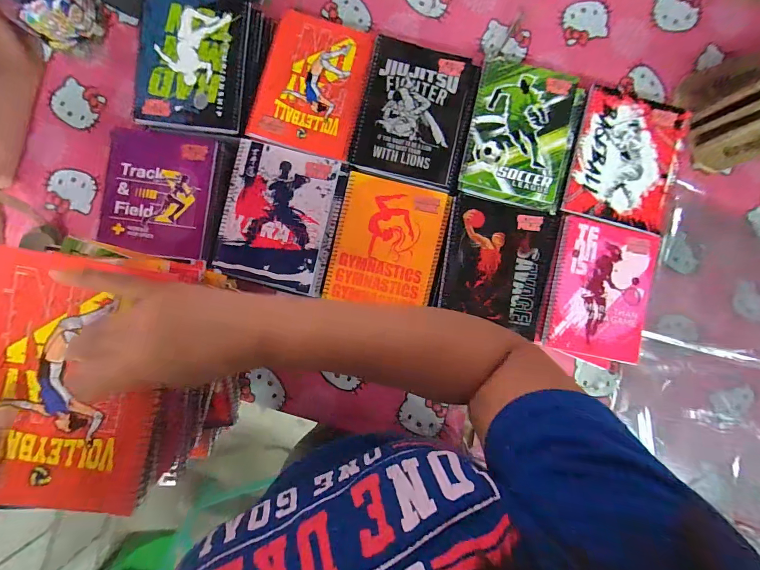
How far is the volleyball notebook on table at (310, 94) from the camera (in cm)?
53.8
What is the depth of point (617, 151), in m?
0.543
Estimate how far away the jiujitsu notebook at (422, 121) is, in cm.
53.4
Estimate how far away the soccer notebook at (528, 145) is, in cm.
54.2
